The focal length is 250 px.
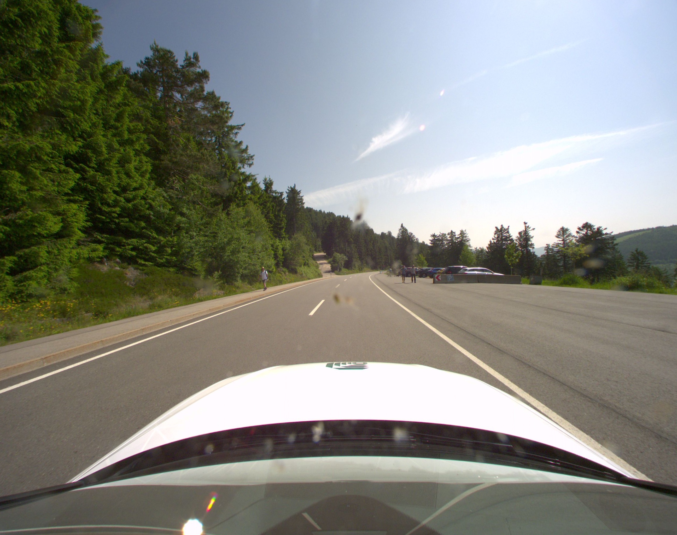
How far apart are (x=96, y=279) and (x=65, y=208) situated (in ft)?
9.40

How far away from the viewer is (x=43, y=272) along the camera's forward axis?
8.17 m

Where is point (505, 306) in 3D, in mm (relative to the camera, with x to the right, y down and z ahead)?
(6103, 1478, 9513)

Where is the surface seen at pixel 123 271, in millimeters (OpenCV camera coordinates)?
(-11075, 259, 12790)

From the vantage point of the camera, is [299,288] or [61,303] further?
[299,288]

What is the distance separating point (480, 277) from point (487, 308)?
1616cm

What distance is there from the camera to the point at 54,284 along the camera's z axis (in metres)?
8.91

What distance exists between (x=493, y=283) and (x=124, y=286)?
2448 cm

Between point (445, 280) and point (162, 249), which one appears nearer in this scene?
point (162, 249)

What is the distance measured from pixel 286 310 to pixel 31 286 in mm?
7628

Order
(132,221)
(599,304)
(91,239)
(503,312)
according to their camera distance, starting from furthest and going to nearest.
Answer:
1. (132,221)
2. (91,239)
3. (599,304)
4. (503,312)

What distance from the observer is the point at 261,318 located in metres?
7.66

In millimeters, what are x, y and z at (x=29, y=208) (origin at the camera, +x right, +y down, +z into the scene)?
(-9657, -1738, 7798)

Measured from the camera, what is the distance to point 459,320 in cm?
715

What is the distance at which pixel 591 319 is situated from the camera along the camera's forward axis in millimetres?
6956

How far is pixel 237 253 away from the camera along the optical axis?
1930 centimetres

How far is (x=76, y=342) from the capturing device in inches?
204

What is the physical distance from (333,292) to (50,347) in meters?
11.9

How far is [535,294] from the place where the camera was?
12.8 m

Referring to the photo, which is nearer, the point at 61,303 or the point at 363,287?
the point at 61,303

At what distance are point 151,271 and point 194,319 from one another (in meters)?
8.10

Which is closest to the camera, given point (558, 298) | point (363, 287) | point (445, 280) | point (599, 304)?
point (599, 304)

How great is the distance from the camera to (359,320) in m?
7.42
